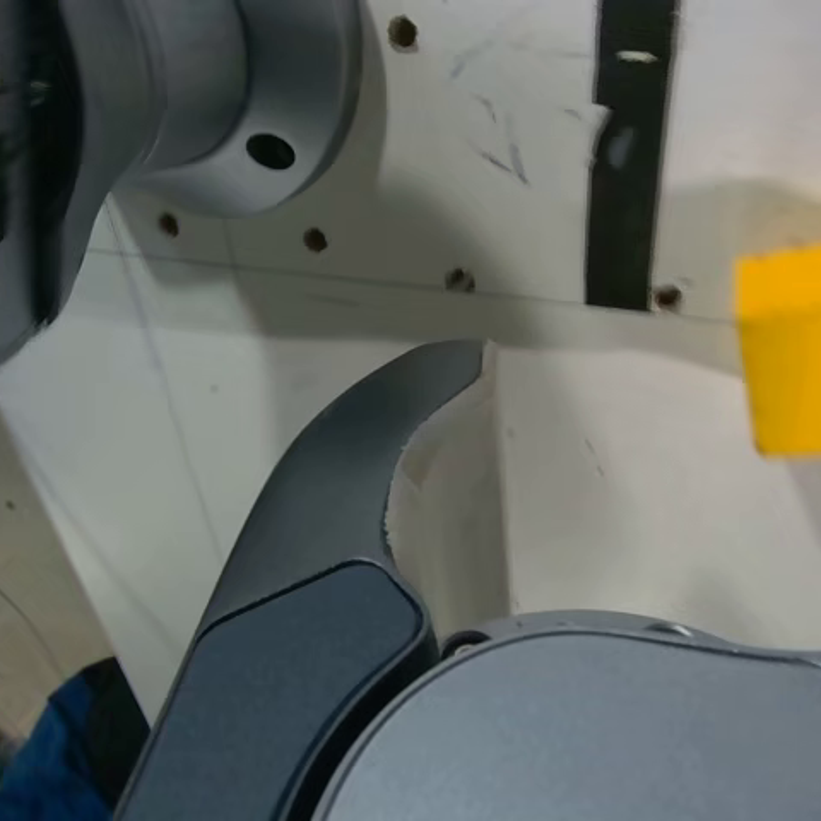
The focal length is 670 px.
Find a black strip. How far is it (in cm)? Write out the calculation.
Position in the image: (635, 47)
Edge pixels: (595, 148), (663, 155)
Span in the image = sqrt((663 - 595)**2 + (155 - 148)**2) = 68 px
True span ~ 1.8 cm
Distance from the camera = focal length * true span / span in the image = 670 * 1.8 / 68 = 17.7 cm
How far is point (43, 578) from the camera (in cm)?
172.8
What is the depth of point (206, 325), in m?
0.256
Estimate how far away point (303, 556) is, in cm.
7.5
